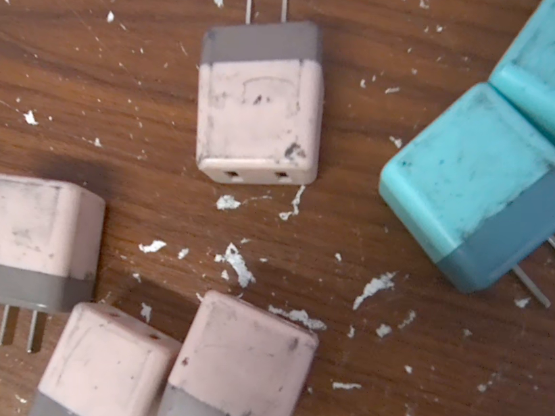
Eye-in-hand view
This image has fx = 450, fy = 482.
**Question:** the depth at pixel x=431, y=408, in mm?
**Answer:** 156 mm.

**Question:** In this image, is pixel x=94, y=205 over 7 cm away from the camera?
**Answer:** Yes.

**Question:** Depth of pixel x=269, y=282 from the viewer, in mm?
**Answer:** 171 mm.

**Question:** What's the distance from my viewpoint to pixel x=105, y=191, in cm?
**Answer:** 18.7 cm.

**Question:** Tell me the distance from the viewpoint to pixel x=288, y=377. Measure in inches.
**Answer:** 5.4 in.

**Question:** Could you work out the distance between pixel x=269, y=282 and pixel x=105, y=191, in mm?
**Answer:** 78 mm.

